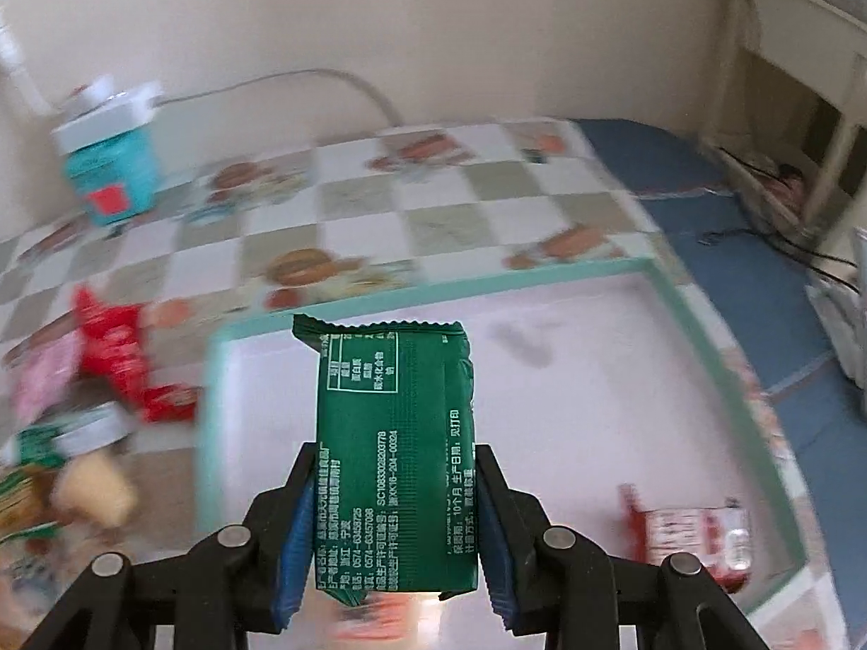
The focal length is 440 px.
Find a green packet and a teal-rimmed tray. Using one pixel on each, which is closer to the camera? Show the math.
Green packet: pixel (394, 450), depth ~ 10.6 cm
Teal-rimmed tray: pixel (677, 305), depth ~ 24.6 cm
Comparison: 10.6 < 24.6
Closer: green packet
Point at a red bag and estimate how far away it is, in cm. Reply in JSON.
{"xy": [115, 348], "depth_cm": 22.6}
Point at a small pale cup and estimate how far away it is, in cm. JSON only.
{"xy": [90, 489], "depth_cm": 18.4}
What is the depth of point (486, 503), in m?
0.092
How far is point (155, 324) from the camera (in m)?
0.291
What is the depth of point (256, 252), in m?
0.331
